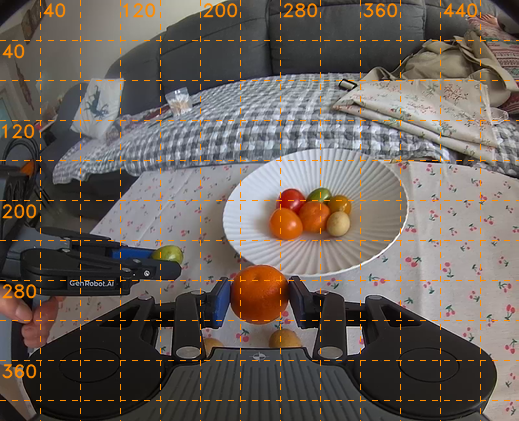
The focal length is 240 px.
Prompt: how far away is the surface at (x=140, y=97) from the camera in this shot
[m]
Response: 1.056 meters

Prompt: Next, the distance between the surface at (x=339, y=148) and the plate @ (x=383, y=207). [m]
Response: 0.153 meters

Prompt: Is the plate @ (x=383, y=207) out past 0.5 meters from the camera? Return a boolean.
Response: false

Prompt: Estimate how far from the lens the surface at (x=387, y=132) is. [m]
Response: 0.337 meters

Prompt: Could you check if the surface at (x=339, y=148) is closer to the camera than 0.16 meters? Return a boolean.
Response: false

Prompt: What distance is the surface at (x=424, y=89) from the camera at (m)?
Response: 0.370 meters

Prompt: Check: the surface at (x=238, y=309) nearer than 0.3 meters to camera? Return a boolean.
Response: true

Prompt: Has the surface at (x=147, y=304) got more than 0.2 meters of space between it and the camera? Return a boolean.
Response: false

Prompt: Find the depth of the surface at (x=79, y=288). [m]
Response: 0.119 meters

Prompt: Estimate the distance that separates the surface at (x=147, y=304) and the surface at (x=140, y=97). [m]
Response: 1.346 meters

